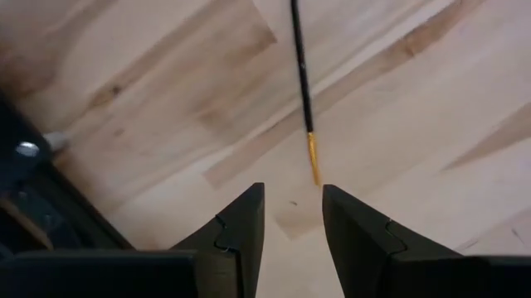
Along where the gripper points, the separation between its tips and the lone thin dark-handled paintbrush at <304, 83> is 4 inches.
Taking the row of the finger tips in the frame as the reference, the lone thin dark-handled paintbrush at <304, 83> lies above it.
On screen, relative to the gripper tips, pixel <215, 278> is lower.
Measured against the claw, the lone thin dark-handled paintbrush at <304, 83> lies right.
